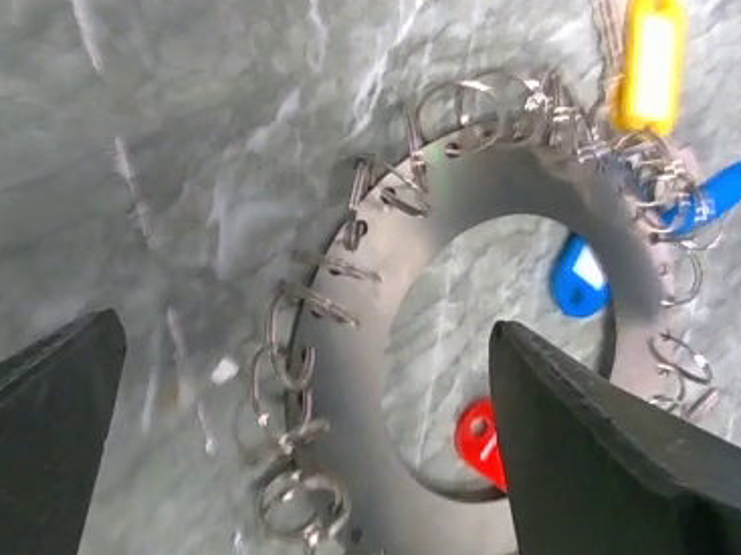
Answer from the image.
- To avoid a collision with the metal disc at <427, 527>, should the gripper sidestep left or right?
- Left
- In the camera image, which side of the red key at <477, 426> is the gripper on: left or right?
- Left
